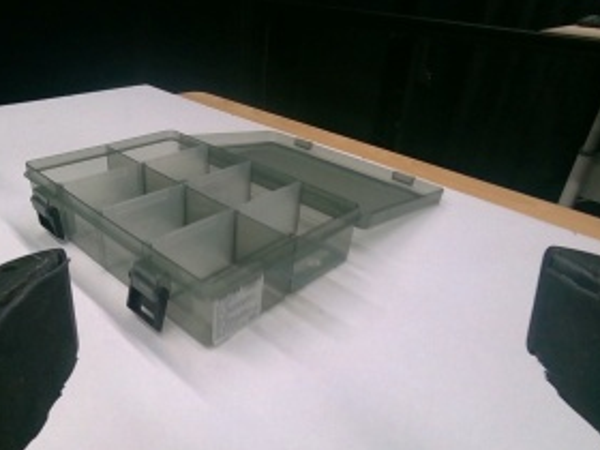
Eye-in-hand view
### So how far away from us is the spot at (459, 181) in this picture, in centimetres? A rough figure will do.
49 centimetres

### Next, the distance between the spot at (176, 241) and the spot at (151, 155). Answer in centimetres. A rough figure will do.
17 centimetres

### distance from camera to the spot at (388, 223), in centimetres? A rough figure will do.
38 centimetres

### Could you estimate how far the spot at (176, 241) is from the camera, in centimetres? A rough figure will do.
24 centimetres

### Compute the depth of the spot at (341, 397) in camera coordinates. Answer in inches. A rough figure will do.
9 inches

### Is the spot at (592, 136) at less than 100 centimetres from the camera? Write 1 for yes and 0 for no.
0

